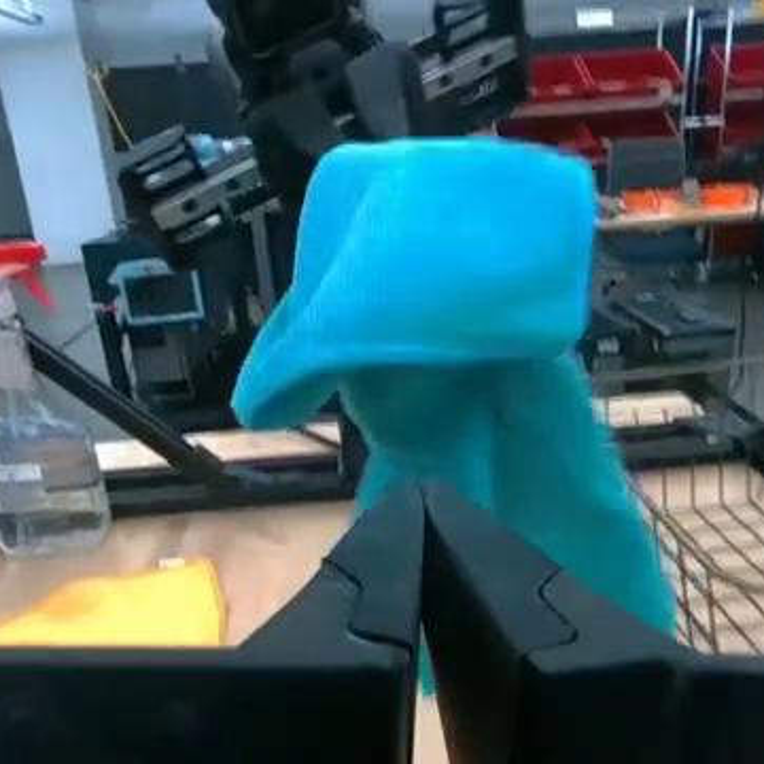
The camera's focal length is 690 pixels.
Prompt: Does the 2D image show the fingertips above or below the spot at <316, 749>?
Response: Above

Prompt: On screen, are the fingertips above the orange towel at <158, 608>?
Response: Yes

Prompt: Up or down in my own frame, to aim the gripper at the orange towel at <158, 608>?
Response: Down

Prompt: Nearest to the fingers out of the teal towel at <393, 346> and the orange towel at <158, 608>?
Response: The teal towel

